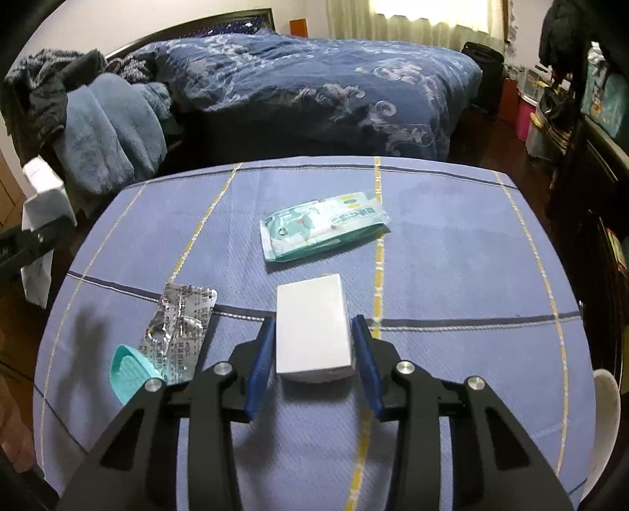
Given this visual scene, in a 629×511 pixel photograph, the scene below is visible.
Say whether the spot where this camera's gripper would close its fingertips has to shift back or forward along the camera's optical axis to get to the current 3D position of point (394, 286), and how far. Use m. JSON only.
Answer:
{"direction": "forward", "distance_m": 0.023}

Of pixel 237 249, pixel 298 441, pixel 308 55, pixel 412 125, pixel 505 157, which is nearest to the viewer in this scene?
pixel 298 441

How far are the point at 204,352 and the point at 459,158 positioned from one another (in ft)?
4.905

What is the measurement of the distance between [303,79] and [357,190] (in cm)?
27.9

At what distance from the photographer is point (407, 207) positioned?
0.194 meters

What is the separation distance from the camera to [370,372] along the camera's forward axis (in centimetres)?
7.5

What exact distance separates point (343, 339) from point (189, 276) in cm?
13.1

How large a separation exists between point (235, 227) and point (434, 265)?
0.162 metres

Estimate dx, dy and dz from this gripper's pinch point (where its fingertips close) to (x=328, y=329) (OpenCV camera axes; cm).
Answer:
(0.5, -0.4, -1.7)

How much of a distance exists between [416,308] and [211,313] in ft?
0.423

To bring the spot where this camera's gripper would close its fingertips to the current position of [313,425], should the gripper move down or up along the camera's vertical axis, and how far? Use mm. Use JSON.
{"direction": "down", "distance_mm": 51}

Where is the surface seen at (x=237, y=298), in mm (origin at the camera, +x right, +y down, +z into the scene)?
(-53, 26, 157)

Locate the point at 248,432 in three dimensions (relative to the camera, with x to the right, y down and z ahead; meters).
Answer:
(-0.037, 0.095, 0.105)

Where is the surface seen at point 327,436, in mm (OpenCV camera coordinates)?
(6, 92, 102)

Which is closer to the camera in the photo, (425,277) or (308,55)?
(425,277)

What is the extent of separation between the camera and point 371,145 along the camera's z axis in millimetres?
312

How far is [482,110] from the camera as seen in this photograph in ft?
5.268

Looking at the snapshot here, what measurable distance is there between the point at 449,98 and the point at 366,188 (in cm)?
36.3

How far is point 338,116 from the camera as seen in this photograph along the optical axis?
0.317m

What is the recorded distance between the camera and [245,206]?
214 millimetres

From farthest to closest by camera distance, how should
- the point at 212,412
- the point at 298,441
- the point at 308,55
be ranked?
the point at 308,55
the point at 298,441
the point at 212,412

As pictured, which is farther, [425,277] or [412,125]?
[412,125]

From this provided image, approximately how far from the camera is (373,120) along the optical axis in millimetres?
293

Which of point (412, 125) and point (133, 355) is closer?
point (133, 355)

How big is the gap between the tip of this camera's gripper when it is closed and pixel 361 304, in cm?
3.4

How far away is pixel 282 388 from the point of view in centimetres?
12.0

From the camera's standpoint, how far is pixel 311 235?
16.9 centimetres
